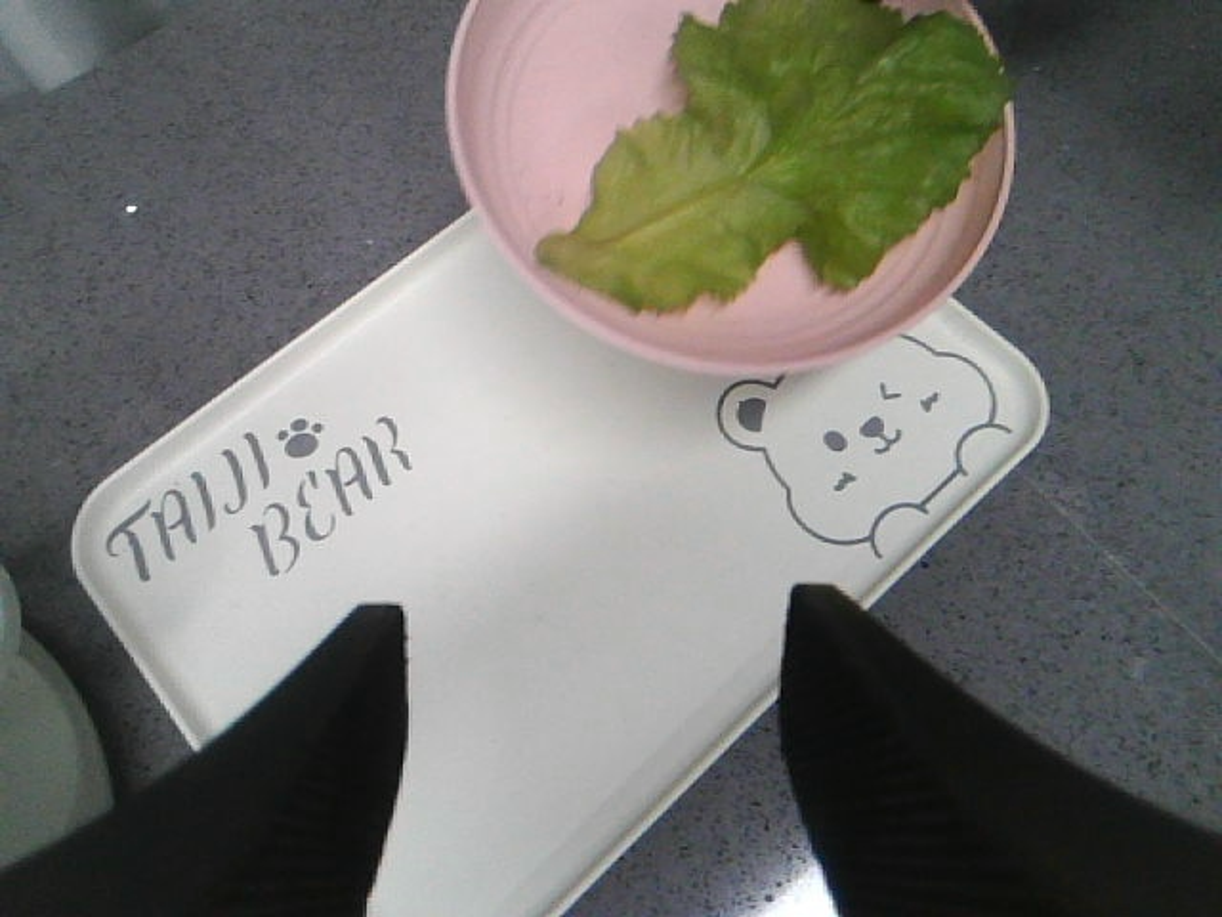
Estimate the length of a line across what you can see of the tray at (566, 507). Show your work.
Physical size ≈ 25.9 cm
Edges: (357, 296), (764, 708)
Apparent size = √((764 - 357)² + (708 - 296)²) = 579 px
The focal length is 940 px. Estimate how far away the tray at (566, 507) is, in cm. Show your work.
Distance from the camera = focal length × physical size / apparent size = 940 × 25.9 / 579 = 42.0 cm
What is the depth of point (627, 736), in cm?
37.4
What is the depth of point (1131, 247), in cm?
45.0
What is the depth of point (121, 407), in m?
0.445
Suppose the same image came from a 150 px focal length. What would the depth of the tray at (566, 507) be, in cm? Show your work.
Distance from the camera = focal length × physical size / apparent size = 150 × 25.9 / 579 = 6.7 cm
